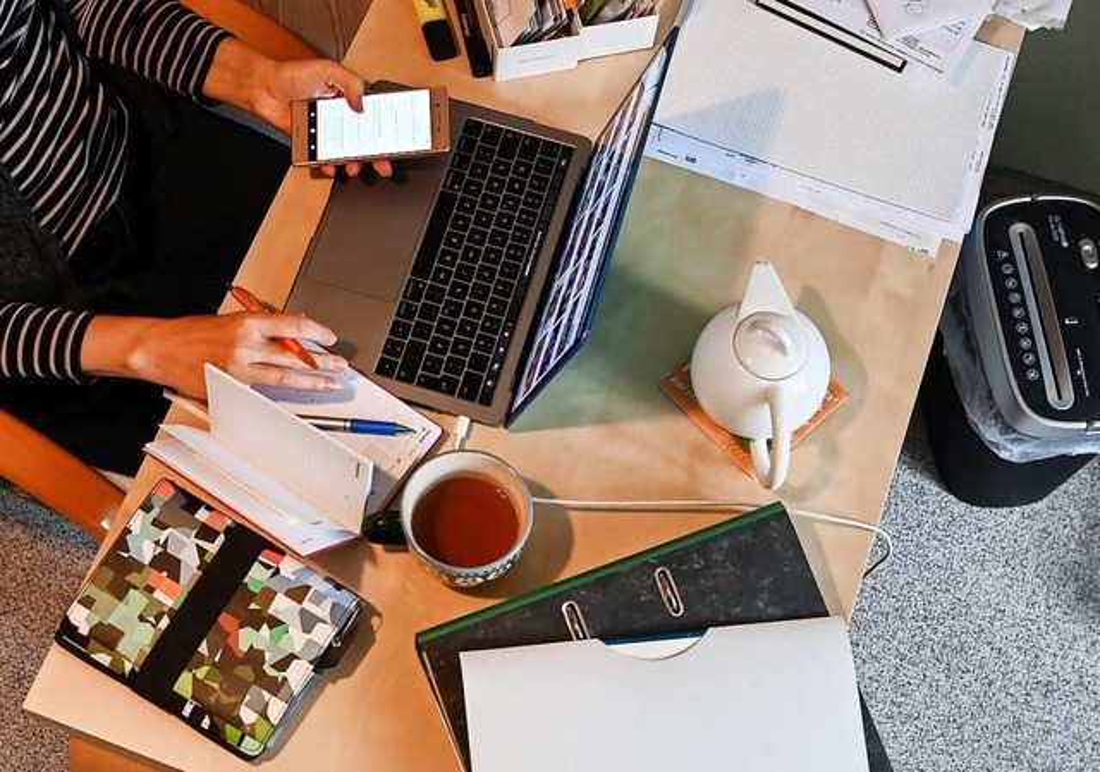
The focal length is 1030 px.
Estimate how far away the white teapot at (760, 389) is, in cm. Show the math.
Edge pixels: (757, 261), (777, 490)
Physical size across the line of sight ≈ 18.9 cm
Apparent size = √((777 - 757)² + (490 - 261)²) = 230 px
Distance = focal length × physical size / apparent size = 1030 × 18.9 / 230 = 84.6 cm
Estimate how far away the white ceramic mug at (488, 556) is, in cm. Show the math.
Edge pixels: (466, 449), (466, 587)
Physical size across the line of sight ≈ 11.1 cm
Apparent size = 587 - 449 = 138 px
Distance = focal length × physical size / apparent size = 1030 × 11.1 / 138 = 82.8 cm
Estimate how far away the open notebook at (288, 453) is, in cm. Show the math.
Edge pixels: (206, 364), (394, 493)
Physical size across the line of sight ≈ 18.8 cm
Apparent size = √((394 - 206)² + (493 - 364)²) = 228 px
Distance = focal length × physical size / apparent size = 1030 × 18.8 / 228 = 84.9 cm
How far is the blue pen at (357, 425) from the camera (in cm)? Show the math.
Edge pixels: (305, 421), (415, 430)
Physical size across the line of sight ≈ 9.5 cm
Apparent size = √((415 - 305)² + (430 - 421)²) = 110 px
Distance = focal length × physical size / apparent size = 1030 × 9.5 / 110 = 89.0 cm
